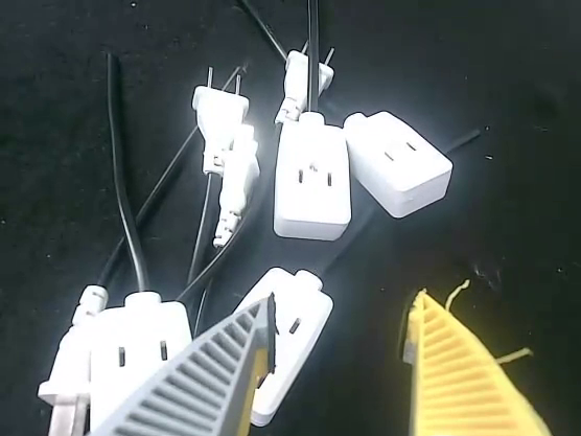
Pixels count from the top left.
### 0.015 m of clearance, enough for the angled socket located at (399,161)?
no

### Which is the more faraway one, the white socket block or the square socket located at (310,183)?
the square socket

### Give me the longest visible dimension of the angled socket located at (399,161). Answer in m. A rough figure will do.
approximately 0.06 m

